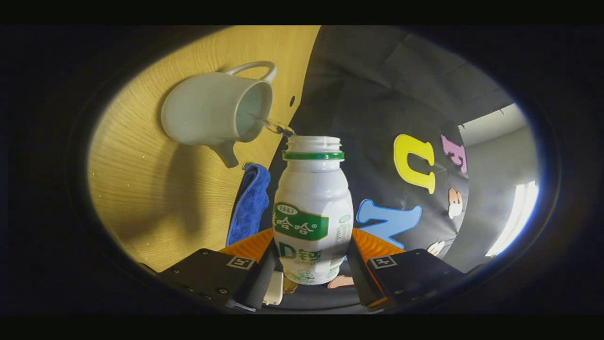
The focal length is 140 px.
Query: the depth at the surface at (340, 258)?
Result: 107 millimetres
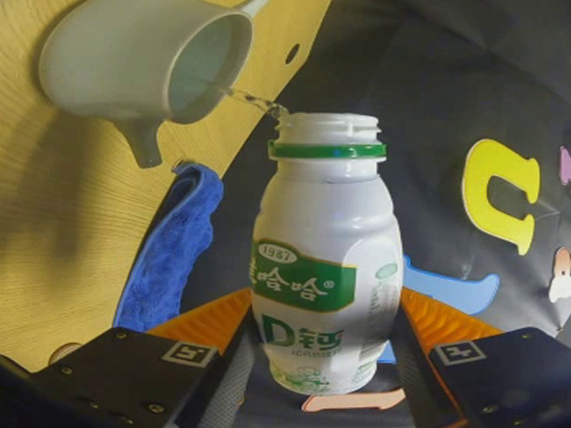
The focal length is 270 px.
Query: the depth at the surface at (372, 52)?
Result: 512 millimetres
